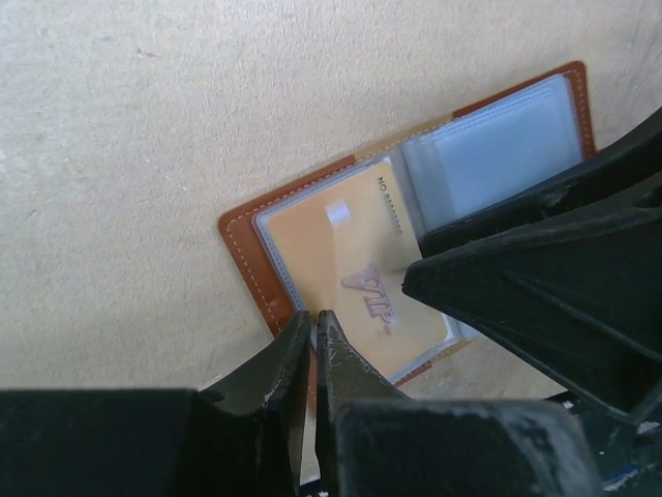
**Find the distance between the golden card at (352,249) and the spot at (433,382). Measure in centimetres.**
8.5 centimetres

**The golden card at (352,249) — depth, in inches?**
6.2 inches

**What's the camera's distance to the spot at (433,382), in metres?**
0.195 metres

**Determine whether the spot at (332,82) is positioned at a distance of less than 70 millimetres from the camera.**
no

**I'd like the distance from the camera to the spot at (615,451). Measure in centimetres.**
24.2 centimetres

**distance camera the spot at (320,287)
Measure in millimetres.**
158 millimetres

